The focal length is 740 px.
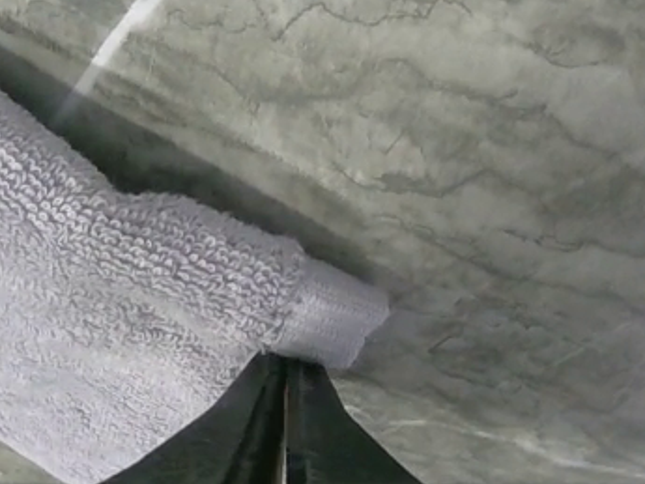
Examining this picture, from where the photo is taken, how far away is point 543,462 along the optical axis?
0.491ft

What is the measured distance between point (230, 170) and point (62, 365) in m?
0.071

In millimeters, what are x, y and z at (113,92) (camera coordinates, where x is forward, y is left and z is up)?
(124, 35, 25)

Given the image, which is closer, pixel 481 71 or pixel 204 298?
pixel 481 71

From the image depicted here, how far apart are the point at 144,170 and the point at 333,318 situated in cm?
4.3

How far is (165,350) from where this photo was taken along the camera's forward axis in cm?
14.7

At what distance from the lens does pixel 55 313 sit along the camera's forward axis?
0.153 m

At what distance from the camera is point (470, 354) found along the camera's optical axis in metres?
0.136

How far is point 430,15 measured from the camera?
0.099m

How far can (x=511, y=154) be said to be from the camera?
0.108 m

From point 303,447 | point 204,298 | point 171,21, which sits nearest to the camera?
point 303,447

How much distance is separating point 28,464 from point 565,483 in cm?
16.5

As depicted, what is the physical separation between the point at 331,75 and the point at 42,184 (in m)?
0.057

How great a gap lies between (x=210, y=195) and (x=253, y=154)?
0.045 feet

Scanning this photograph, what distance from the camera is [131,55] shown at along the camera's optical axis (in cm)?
11.8

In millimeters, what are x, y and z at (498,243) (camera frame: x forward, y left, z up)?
(118, -28, 0)

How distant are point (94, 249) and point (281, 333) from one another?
1.49 inches

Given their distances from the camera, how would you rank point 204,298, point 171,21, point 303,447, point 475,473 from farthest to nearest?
1. point 475,473
2. point 204,298
3. point 171,21
4. point 303,447

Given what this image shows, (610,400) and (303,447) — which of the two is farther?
(610,400)

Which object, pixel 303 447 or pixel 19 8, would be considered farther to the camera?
pixel 19 8

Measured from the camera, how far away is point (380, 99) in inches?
4.28

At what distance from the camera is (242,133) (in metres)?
0.121

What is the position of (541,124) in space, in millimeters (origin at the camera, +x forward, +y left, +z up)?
(103, -30, 16)
